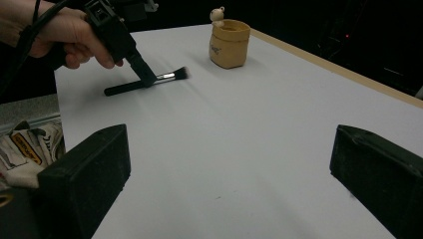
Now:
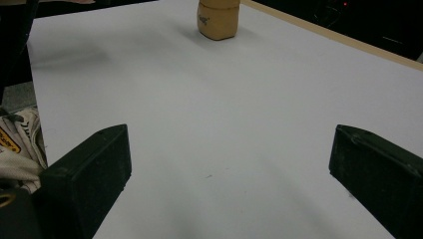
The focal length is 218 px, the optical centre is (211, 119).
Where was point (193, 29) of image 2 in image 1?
[205, 57]
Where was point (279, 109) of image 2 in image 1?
[284, 136]
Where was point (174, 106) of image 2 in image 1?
[186, 128]
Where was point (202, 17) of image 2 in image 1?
[214, 47]
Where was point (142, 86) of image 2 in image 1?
[157, 108]
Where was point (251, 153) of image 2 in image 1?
[258, 178]
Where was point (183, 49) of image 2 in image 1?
[195, 75]
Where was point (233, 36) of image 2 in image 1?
[242, 65]
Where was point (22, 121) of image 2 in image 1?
[44, 135]
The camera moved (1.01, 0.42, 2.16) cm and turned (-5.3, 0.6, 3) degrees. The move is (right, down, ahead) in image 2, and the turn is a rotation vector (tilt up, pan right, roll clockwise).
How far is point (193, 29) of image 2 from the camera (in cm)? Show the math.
In image 1: (205, 57)
Lens distortion: small
Without the rotation = (205, 57) rotated by (5.3, -0.6, -3) degrees = (199, 35)
Parallax in x = 199 - 193 = 6 px, too small to triangulate
Estimated depth: about 45.4 cm
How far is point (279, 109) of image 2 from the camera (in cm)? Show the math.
In image 1: (284, 136)
Lens distortion: small
Without the rotation = (284, 136) rotated by (5.3, -0.6, -3) degrees = (282, 112)
Parallax in x = 282 - 279 = 3 px, too small to triangulate
Estimated depth: about 26.8 cm
